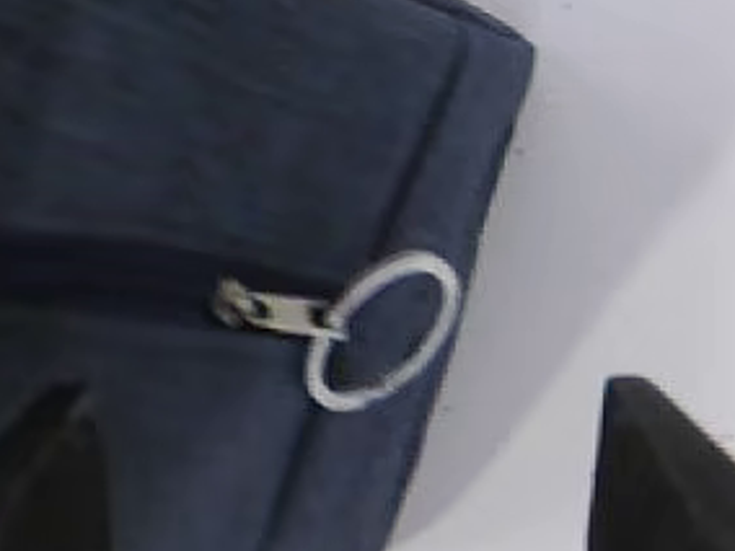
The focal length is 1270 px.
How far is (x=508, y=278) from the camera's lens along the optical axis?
292 millimetres

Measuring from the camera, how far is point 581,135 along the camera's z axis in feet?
0.950

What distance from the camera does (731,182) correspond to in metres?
0.279

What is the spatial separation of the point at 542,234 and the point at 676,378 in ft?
0.142

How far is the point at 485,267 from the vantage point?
11.59 inches

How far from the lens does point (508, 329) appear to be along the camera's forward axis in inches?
11.49

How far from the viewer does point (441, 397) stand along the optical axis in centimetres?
29.6

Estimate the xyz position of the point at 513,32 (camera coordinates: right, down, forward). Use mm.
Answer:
(34, -56, 291)

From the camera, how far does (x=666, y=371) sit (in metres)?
0.281

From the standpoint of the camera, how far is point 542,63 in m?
0.293

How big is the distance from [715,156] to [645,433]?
0.186 meters

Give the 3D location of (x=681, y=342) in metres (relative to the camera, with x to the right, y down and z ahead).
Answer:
(0.069, 0.015, 0.280)

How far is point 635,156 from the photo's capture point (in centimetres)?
28.6

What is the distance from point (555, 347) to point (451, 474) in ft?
0.124

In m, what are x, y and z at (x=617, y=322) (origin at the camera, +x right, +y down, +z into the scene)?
(0.056, 0.010, 0.284)
